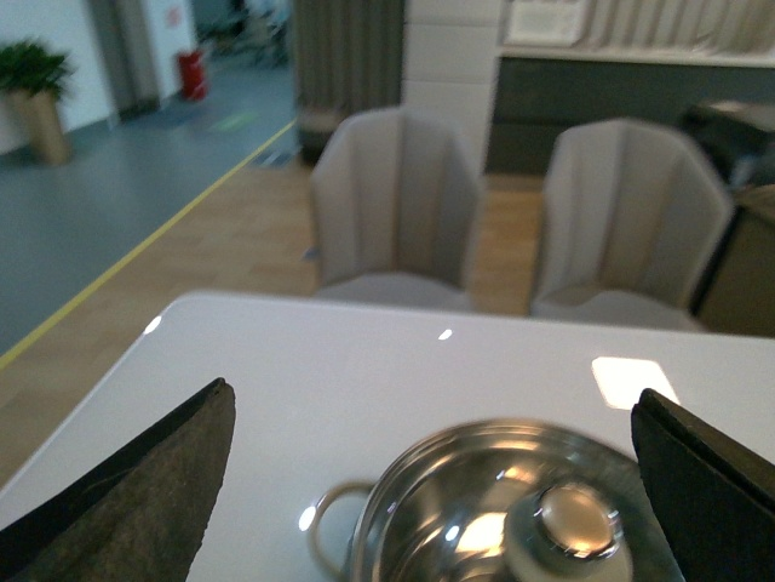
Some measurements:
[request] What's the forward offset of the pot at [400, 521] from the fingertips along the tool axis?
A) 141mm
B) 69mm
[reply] A) 141mm
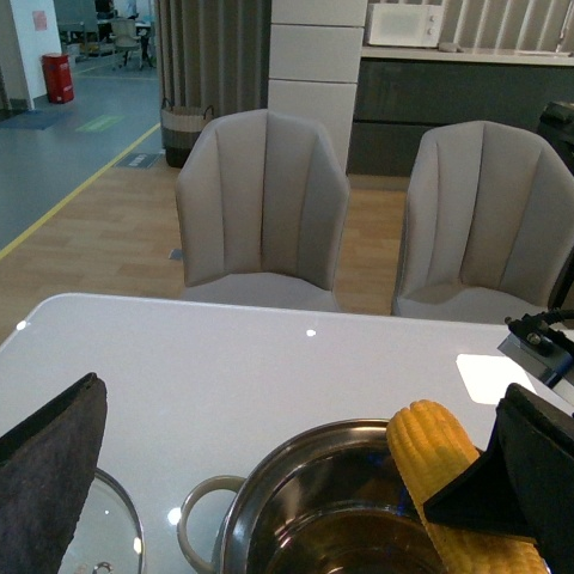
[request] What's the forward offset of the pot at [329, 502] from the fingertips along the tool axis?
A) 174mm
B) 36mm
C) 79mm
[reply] A) 174mm
